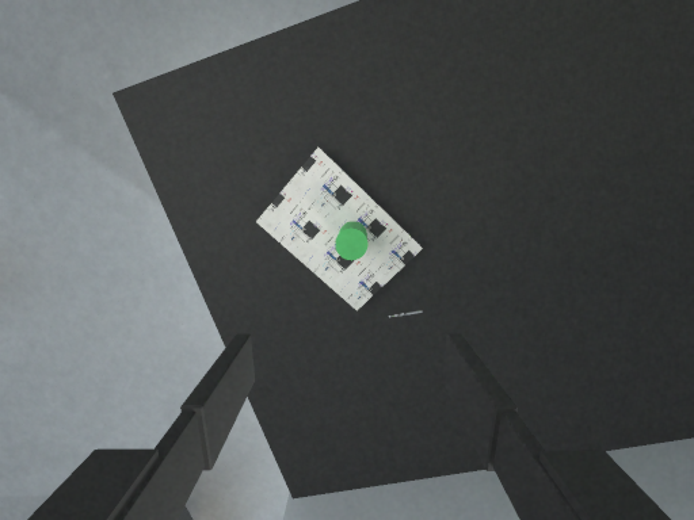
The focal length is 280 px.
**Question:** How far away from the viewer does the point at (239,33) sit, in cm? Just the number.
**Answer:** 107.4

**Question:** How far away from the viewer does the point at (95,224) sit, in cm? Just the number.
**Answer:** 131.4

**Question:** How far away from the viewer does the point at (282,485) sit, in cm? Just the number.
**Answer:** 170.2

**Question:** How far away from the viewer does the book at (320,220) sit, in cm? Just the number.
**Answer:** 41.4

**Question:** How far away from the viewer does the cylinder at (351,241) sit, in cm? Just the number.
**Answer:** 35.5

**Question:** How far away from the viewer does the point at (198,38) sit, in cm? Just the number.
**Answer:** 108.6

